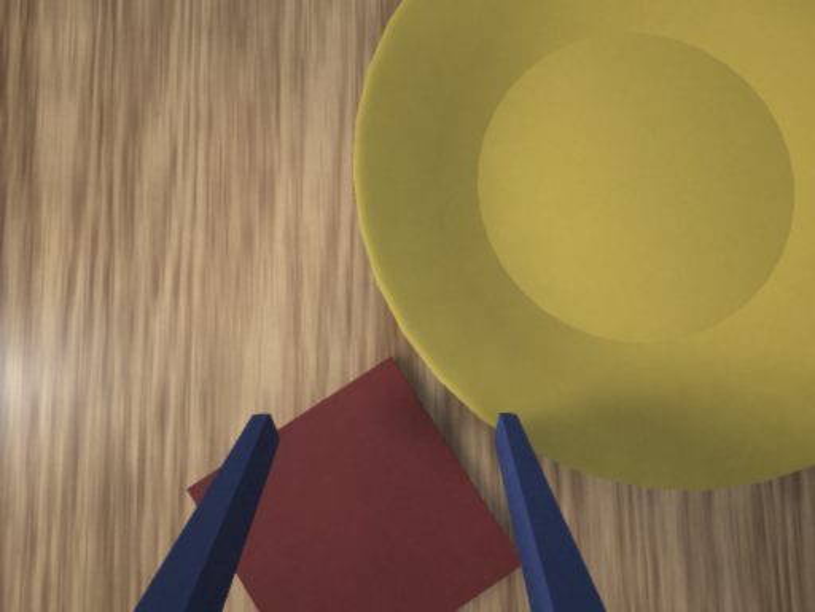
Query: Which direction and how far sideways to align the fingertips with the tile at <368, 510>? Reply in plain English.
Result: Roughly 0.9 cm to the left.
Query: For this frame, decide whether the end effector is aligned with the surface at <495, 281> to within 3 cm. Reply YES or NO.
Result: NO
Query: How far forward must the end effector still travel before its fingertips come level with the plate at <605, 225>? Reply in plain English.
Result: Around 7.0 cm to go.
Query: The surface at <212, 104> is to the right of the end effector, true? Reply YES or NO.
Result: NO
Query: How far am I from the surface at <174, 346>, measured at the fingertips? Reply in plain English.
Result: Around 10.4 cm, I'd say.
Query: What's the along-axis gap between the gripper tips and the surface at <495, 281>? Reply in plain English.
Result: 5.2 cm.
